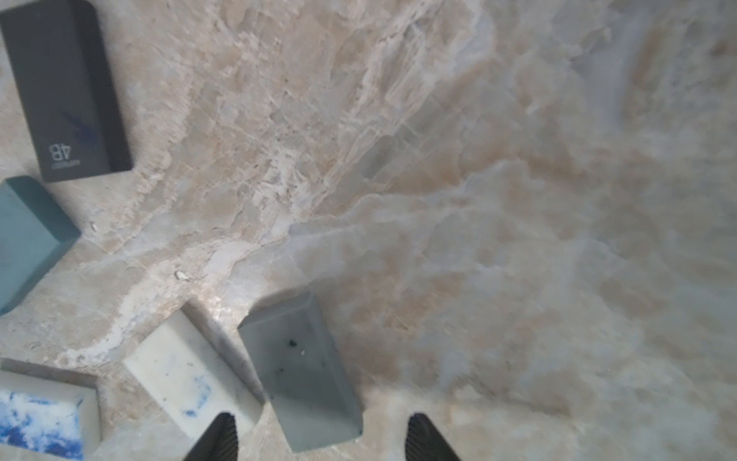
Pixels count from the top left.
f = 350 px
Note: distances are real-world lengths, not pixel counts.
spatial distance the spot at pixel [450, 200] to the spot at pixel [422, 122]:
2.2 cm
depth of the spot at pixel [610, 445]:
11.6 cm
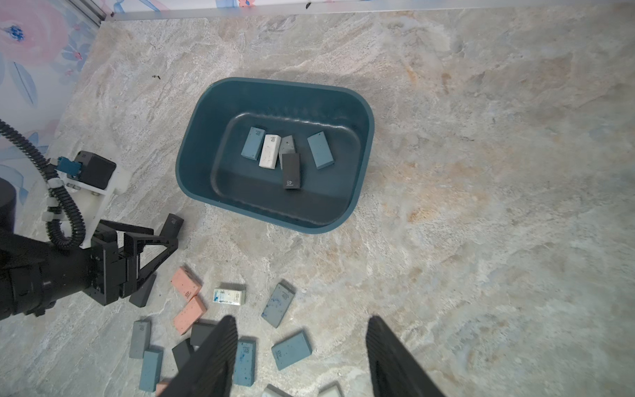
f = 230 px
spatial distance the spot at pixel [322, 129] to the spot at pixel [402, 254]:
18.7 cm
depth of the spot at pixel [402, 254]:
28.7 cm
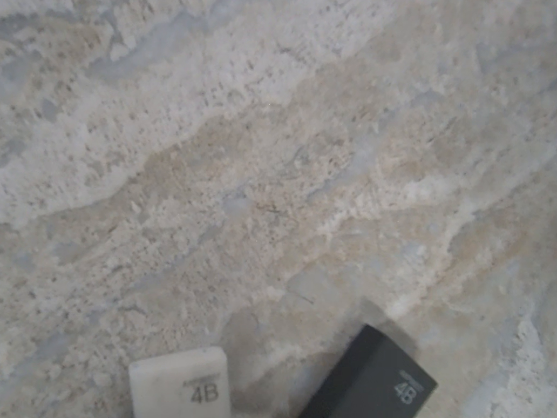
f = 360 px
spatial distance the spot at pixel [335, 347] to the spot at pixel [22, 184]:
9.5 cm
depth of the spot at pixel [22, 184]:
7.7 cm
